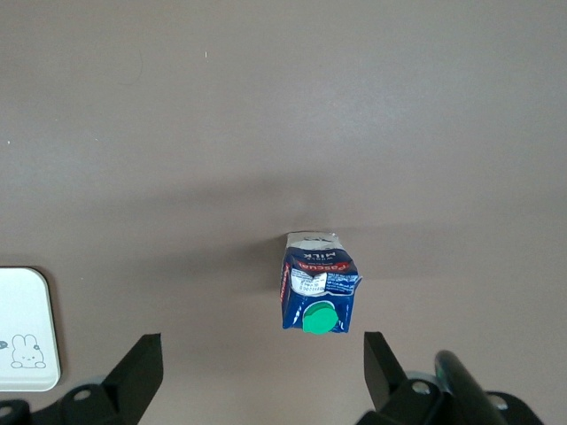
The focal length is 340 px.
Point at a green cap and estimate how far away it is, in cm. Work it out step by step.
Pixel: (320, 318)
Opposite edges: (303, 317), (337, 317)
Apparent size = 337 − 303 = 34 px
Physical size ≈ 3.4 cm
Distance = focal length × physical size ÷ apparent size = 340 × 3.4 ÷ 34 = 34.0 cm
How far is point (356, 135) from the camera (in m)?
0.487
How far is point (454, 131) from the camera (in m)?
0.480
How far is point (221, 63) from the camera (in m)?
0.476
